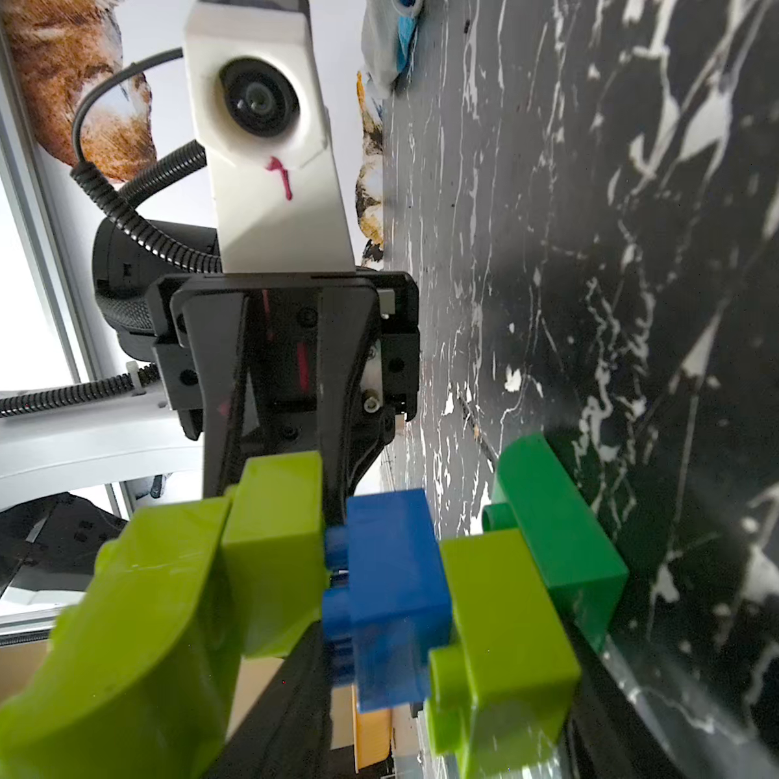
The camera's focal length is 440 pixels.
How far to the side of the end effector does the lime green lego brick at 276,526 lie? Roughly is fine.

3 cm to the left

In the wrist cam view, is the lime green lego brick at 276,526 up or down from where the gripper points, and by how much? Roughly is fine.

3 cm up

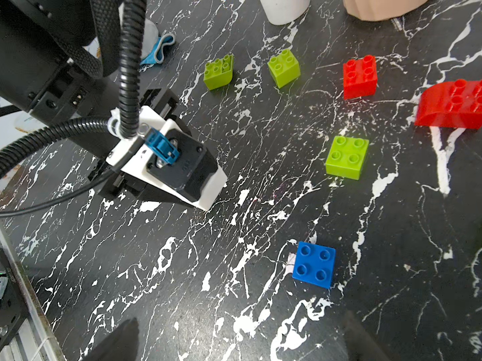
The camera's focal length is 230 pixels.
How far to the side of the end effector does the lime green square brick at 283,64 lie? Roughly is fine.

5 cm to the right

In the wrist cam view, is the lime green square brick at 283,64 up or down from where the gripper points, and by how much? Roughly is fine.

11 cm up

